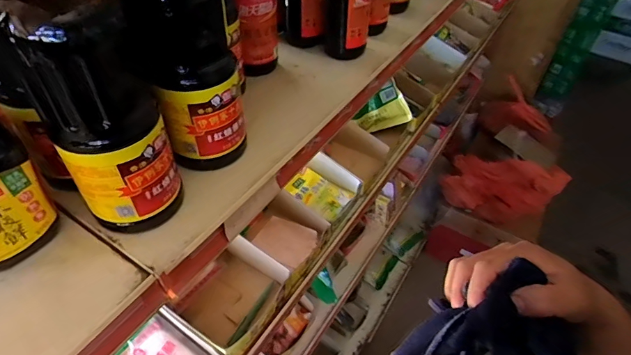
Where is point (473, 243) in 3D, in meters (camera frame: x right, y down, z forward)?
(0.607, 0.252, 1.546)

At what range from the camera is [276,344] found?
92.8 cm

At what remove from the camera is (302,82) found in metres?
0.570

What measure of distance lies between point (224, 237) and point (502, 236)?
4.106ft

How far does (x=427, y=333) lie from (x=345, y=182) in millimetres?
532

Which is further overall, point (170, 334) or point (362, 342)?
point (362, 342)

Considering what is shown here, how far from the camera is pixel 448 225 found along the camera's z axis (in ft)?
5.049

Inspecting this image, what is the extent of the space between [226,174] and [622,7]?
6.991ft

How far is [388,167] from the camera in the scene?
0.909 metres

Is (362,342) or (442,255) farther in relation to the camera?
(442,255)

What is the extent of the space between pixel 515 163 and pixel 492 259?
3.928 ft

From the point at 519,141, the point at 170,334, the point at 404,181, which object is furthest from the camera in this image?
the point at 519,141

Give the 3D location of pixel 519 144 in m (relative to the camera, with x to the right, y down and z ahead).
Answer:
(0.751, -0.122, 1.483)

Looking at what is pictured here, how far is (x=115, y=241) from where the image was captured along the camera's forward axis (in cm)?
37.4

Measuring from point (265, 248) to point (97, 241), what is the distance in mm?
394

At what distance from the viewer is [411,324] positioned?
54.79 inches

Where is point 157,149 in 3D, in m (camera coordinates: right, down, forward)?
(-0.133, -0.024, 0.340)

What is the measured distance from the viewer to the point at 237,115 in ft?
1.374

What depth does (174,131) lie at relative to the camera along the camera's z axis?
40.5cm

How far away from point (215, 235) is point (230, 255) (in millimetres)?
368

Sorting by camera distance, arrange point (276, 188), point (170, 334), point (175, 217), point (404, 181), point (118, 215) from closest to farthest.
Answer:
point (118, 215) < point (175, 217) < point (276, 188) < point (170, 334) < point (404, 181)

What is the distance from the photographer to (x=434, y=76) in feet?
3.636

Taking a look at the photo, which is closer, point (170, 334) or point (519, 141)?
point (170, 334)
